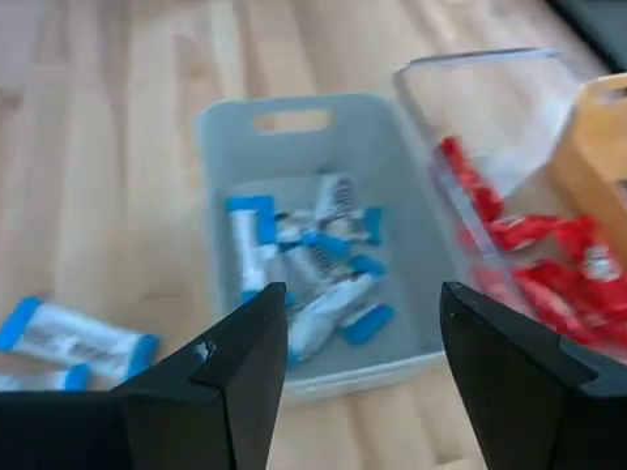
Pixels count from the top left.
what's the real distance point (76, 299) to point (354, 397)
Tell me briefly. I'd say 19.4 cm.
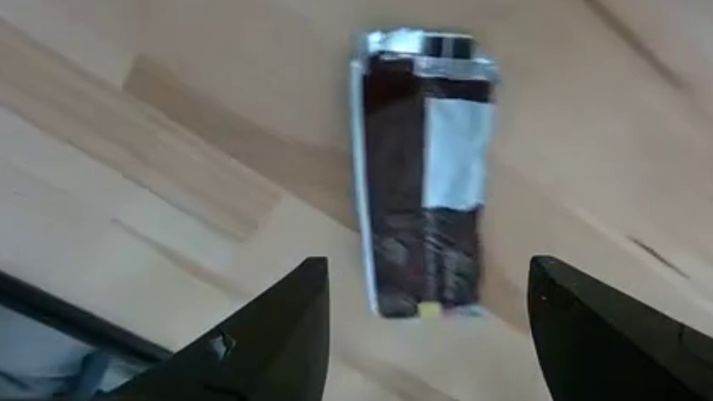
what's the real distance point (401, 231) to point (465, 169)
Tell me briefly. I'd say 2.5 cm.
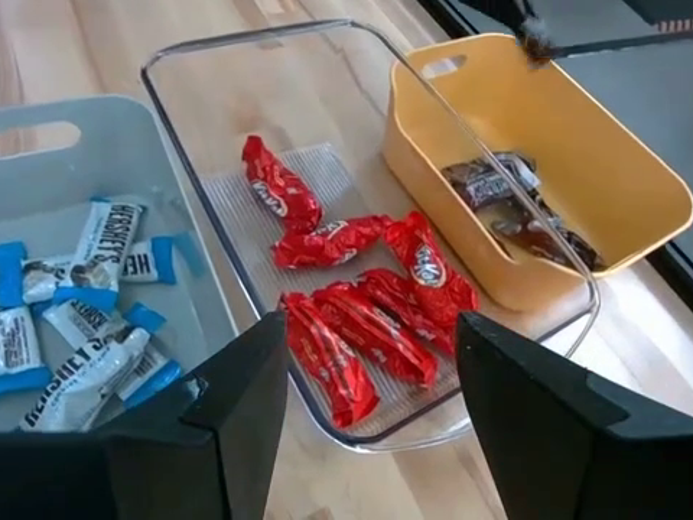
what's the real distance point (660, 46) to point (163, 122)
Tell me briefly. I'd say 291.3 cm.
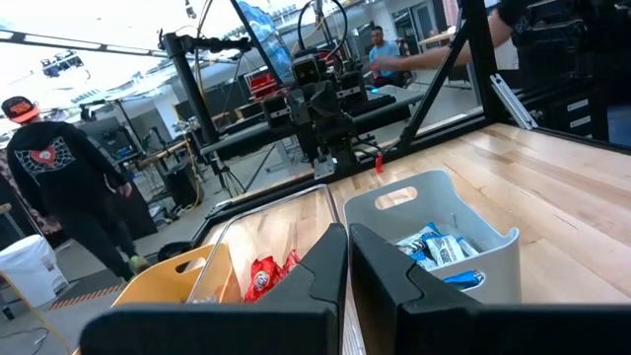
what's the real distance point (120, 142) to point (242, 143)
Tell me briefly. I'd say 407.3 cm.
